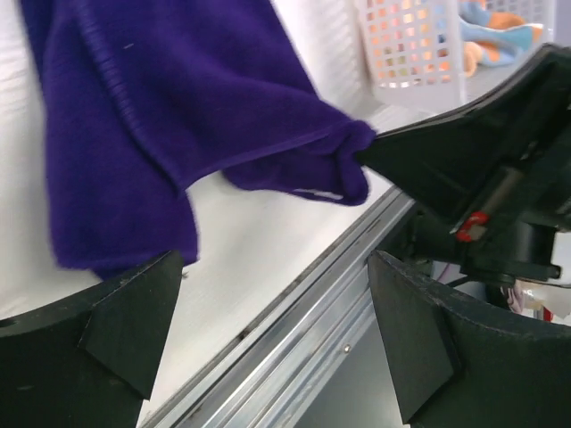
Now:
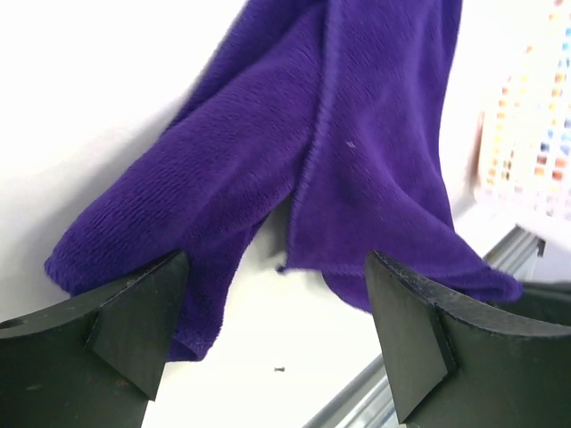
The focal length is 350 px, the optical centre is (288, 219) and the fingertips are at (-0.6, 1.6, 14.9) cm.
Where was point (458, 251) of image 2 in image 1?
[316, 112]
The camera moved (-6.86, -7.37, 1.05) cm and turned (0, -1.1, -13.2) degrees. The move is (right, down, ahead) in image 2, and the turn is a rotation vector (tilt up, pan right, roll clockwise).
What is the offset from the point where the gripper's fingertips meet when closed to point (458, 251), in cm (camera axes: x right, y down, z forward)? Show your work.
In image 1: (316, 112)
Lens distortion: small
Corrected for the turn = (316, 112) rotated by (0, 1.1, 13.2) degrees = (346, 122)
Disparity in y = 122 - 251 = -129 px
Pixels from centre = 122 - 219 = -97 px
Depth = (focal length * move down - pixels from centre * move ahead) / disparity = (350 * (-7.37) - (-97) * 1.05) / (-129) = (-2579.5 - (-101.85)) / (-129) = -2477.65 / (-129) = 19.2 cm
Right of the camera = (x - centre x) * depth / focal length = (458 - 288) * 19.2 / 350 = 9.3 cm
Down from the camera = (y - centre y) * depth / focal length = (251 - 219) * 19.2 / 350 = 1.8 cm
Offset = (right, down, depth) - fingertips = (9.3, 1.8, 19.2) - (-0.6, 1.6, 14.9) = (9.9, 0.2, 4.3) cm
Would the fingertips close on that exact spot? no
